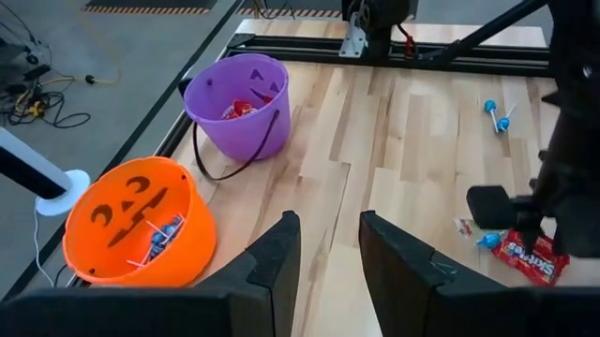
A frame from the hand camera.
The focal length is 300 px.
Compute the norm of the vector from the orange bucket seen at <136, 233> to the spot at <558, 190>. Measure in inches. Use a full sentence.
The distance from the orange bucket seen at <136, 233> to the spot at <558, 190> is 22.7 inches.
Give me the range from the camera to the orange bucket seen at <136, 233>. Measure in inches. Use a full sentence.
The distance from the camera to the orange bucket seen at <136, 233> is 19.5 inches.
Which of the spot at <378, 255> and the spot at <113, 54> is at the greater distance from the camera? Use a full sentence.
Seen from the camera, of the spot at <378, 255> and the spot at <113, 54> the further one is the spot at <113, 54>.
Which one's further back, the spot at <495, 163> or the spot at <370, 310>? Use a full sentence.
Of the two, the spot at <495, 163> and the spot at <370, 310>, the farther is the spot at <495, 163>.
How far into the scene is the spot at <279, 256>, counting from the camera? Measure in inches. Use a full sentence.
Along the camera's viewing axis, the spot at <279, 256> is 2.8 inches out.
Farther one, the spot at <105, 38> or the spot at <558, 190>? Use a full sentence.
In terms of distance to the camera, between the spot at <105, 38> and the spot at <558, 190> the larger belongs to the spot at <105, 38>.
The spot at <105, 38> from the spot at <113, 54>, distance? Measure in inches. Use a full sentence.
The straight-line distance between the spot at <105, 38> and the spot at <113, 54> is 12.6 inches.
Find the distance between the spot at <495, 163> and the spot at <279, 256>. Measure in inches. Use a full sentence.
Between the spot at <495, 163> and the spot at <279, 256>, the distance is 21.8 inches.
